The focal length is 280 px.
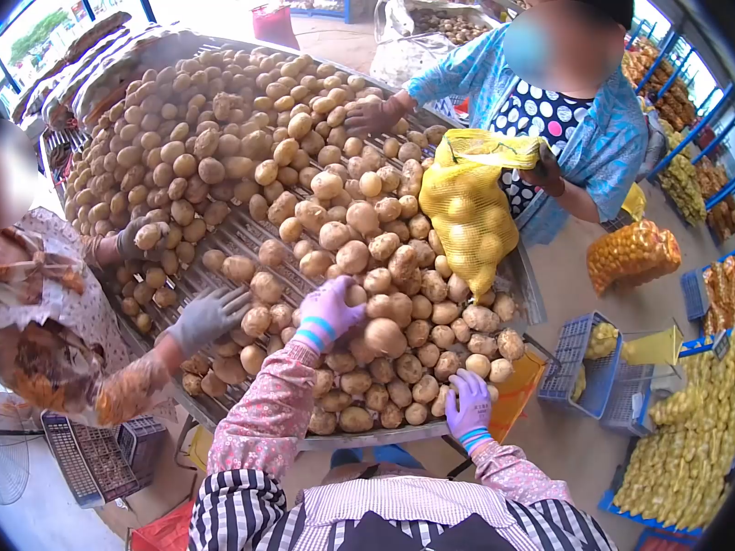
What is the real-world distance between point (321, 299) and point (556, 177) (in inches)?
17.55

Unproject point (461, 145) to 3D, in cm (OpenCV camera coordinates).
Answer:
(20.5, -27.9, 54.3)

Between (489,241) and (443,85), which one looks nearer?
(489,241)

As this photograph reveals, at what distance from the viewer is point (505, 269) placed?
2.124 ft

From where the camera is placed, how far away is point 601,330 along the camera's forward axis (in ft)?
3.792

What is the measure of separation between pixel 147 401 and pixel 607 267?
84.46 inches

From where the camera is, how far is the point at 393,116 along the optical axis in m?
0.629

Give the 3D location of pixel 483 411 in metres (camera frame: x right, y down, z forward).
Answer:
(0.234, 0.269, 0.483)

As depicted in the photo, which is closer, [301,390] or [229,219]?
[301,390]

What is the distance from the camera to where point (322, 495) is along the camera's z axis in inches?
10.20

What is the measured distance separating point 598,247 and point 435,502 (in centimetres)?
182.7

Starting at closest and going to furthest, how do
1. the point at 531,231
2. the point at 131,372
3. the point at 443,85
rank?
1. the point at 131,372
2. the point at 443,85
3. the point at 531,231

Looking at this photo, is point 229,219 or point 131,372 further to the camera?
point 229,219

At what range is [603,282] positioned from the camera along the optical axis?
1.403 metres

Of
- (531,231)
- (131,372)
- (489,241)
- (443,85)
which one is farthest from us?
(531,231)

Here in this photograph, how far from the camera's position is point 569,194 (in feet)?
1.400

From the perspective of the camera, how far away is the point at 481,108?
22.95 inches

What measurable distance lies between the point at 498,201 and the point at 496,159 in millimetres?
151

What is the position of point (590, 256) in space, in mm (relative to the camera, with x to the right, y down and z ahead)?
(1461, -129, 1424)

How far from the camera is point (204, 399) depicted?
0.491 m

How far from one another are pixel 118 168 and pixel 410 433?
933 millimetres

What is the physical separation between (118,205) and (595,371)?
221.0 centimetres

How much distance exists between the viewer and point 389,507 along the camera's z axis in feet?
0.741
